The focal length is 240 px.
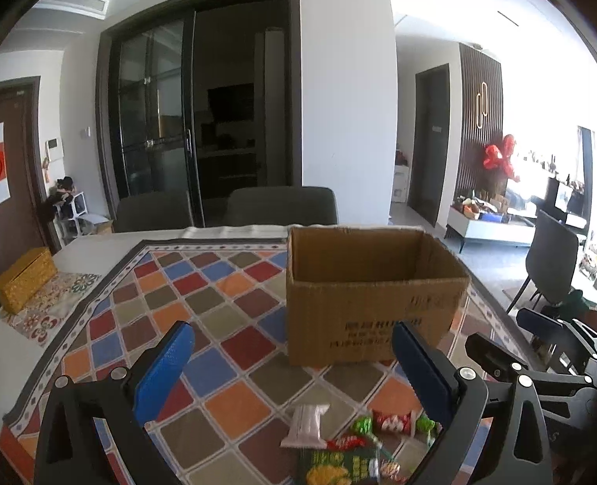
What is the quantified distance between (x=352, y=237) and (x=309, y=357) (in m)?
0.192

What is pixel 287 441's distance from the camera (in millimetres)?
197

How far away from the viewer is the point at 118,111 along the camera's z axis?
48.89 inches

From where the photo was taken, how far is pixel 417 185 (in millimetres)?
3249

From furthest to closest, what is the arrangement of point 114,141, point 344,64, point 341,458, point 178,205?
point 114,141
point 344,64
point 178,205
point 341,458

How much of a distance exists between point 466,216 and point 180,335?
100.57 inches

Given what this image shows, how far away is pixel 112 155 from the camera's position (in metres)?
1.385

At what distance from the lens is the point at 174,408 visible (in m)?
0.228

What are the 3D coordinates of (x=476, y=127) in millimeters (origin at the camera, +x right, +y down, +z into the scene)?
(1911, -1262, 1822)

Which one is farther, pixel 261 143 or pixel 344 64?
pixel 261 143

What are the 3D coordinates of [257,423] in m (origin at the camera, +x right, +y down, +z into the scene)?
(-0.049, 0.217, 0.226)

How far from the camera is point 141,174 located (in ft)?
4.994

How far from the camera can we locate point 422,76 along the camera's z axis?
246.2 cm

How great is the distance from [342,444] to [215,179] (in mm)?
3481

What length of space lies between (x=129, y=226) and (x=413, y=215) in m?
3.206

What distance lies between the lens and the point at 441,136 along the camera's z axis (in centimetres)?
246.2

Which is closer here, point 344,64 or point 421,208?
point 344,64
